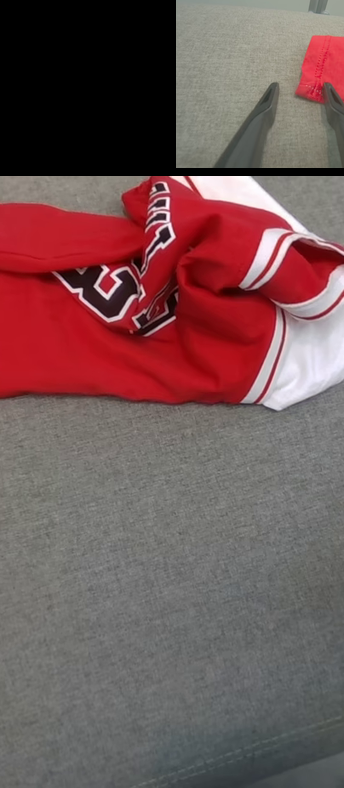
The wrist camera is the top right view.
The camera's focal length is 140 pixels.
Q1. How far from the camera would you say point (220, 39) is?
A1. 6.0 inches

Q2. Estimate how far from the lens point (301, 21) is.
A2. 7.2 inches

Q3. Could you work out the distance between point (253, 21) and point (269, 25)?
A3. 0.9 inches

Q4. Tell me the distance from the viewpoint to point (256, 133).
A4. 2.7 inches

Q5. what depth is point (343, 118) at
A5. 2.6 inches

